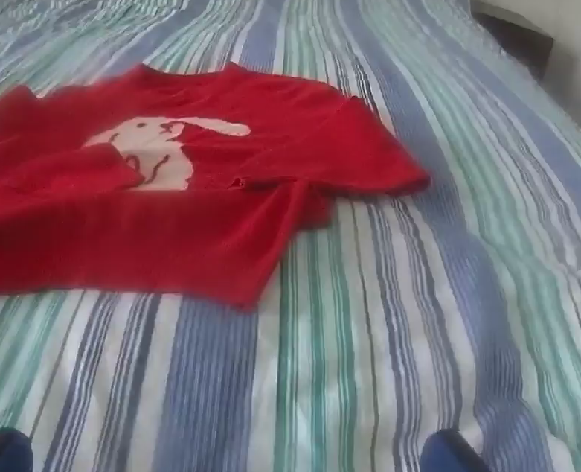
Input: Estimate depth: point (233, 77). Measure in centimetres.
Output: About 56.5 centimetres from the camera.
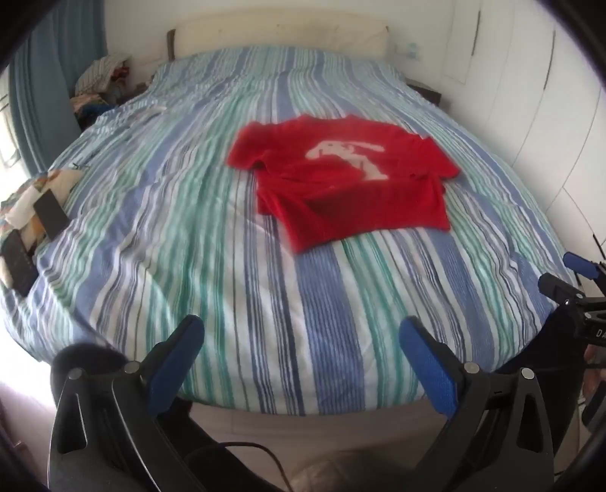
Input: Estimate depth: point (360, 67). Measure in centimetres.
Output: About 126.5 centimetres from the camera.
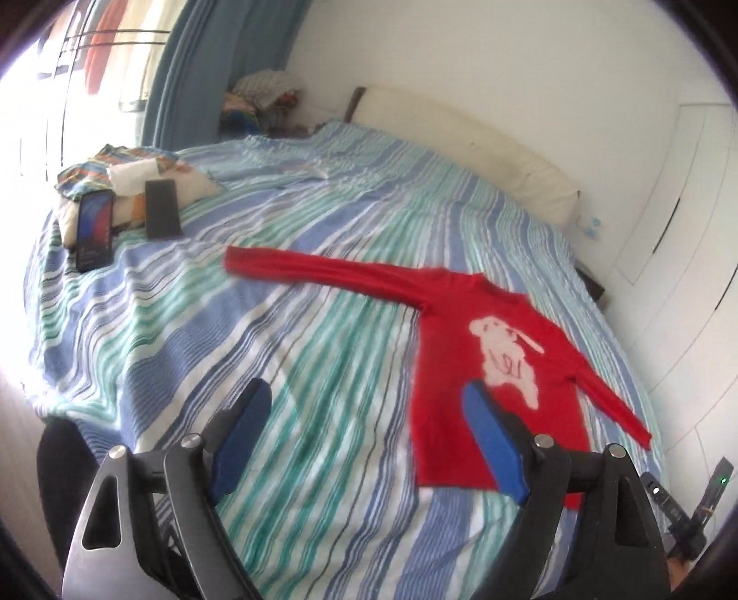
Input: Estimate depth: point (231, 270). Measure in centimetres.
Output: About 38.3 centimetres from the camera.
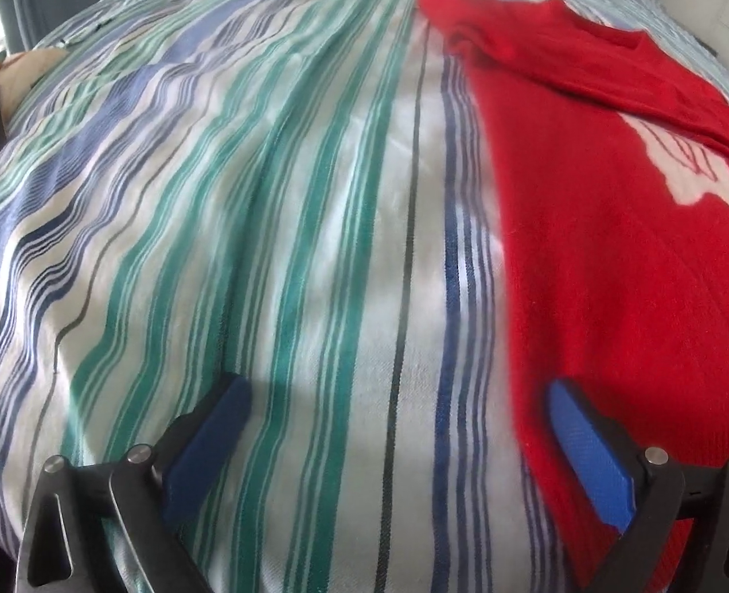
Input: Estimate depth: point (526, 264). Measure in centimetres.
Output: About 10.9 centimetres from the camera.
